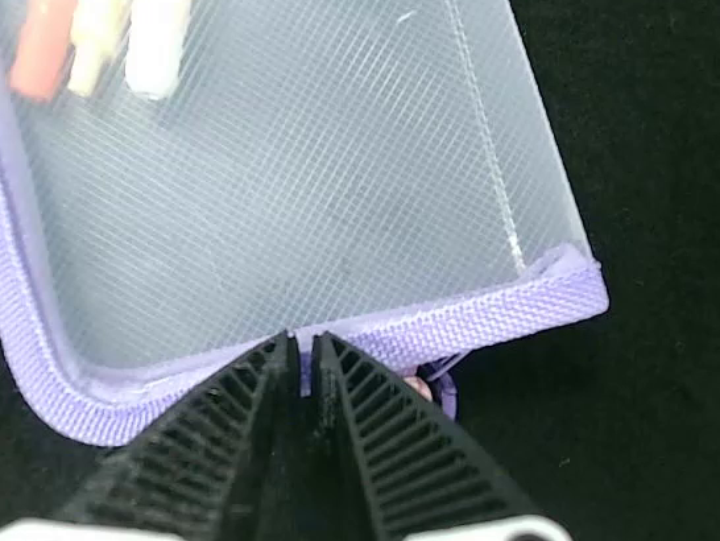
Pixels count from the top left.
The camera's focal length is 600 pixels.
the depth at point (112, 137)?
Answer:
About 14.9 centimeters
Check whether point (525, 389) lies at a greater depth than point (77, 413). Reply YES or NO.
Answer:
YES
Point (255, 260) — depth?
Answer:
About 15.0 centimeters
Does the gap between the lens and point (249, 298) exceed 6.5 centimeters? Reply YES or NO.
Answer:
YES
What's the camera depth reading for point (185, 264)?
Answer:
About 14.8 centimeters
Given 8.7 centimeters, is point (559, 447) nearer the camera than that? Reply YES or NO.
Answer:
NO
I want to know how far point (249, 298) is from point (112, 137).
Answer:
About 5.3 centimeters
